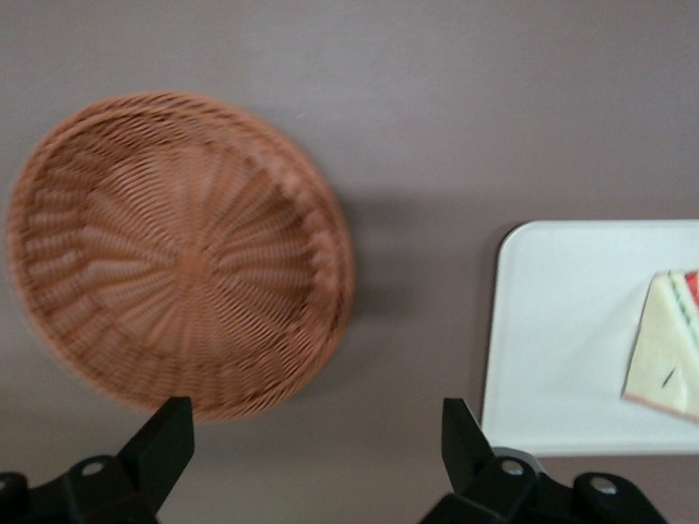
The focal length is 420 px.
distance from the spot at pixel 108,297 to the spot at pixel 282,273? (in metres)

Estimated: 0.173 meters.

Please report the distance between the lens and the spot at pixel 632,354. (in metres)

Roughly 0.444 meters from the viewpoint.

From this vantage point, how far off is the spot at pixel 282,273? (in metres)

Maybe 0.404 meters.

